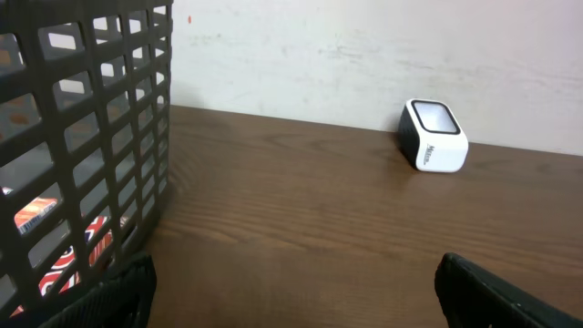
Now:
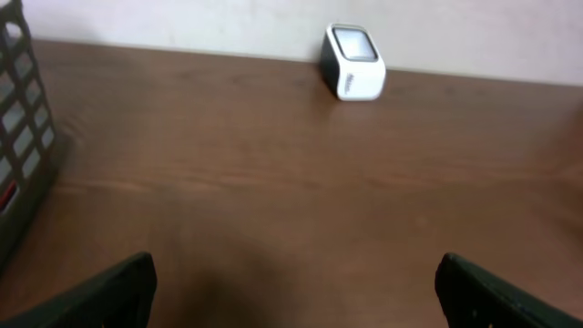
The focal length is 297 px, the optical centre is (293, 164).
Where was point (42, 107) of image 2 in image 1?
[164, 160]
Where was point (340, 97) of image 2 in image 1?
[418, 167]
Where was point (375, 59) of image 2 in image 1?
[457, 132]
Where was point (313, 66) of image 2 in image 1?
[391, 136]
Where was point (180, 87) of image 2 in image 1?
[266, 148]
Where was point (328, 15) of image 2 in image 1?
[408, 91]
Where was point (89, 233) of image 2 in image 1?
[180, 276]
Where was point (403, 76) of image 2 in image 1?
[486, 150]
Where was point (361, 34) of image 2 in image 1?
[441, 108]
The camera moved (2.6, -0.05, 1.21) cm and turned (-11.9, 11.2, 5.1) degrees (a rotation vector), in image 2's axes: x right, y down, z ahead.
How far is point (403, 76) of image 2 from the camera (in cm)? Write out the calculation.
Match in image 1: (486, 150)
Lens distortion: small
With the camera's turn undone = (486, 150) rotated by (11.9, -11.2, -5.1) degrees = (412, 77)
Disparity in x = 412 - 403 = 9 px, too small to triangulate
Estimated depth ≈ 63.7 cm
